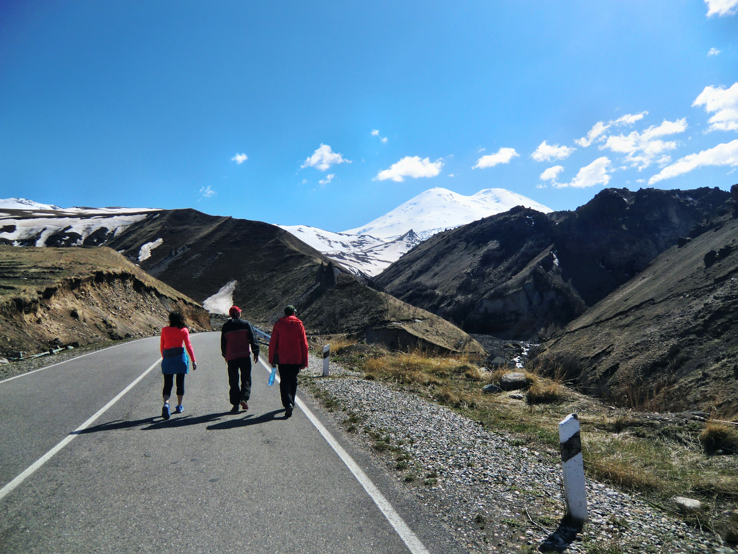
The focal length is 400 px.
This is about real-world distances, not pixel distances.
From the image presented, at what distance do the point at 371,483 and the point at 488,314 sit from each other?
45245 millimetres

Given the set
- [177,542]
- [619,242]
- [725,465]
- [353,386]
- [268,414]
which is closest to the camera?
[177,542]

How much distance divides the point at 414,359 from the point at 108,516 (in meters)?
10.2

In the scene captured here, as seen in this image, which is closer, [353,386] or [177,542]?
[177,542]

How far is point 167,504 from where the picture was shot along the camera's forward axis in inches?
139

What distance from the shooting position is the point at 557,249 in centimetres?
5178

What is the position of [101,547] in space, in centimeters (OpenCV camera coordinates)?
(-195, 197, 288)

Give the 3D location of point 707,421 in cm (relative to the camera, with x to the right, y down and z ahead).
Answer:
(517, 220, 604)

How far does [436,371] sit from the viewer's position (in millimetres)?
11547

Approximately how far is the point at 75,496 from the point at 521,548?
392 centimetres

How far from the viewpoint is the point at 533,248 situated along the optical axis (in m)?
55.2

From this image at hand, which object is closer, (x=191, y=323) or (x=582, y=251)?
(x=191, y=323)

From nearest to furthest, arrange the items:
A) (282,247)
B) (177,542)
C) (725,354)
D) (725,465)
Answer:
1. (177,542)
2. (725,465)
3. (725,354)
4. (282,247)

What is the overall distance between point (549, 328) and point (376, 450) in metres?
41.9

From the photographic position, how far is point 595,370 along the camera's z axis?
18.4m

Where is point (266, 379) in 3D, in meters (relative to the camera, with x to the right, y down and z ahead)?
(-2.63, 2.65, 10.16)

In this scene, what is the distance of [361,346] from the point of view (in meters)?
17.2

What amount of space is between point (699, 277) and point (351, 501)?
25.7 metres

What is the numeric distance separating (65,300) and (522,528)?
24.6 metres

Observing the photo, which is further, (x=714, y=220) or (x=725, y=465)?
(x=714, y=220)

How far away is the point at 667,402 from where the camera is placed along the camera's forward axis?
11.1 meters

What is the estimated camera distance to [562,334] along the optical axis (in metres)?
29.8

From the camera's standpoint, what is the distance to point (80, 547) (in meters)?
2.88
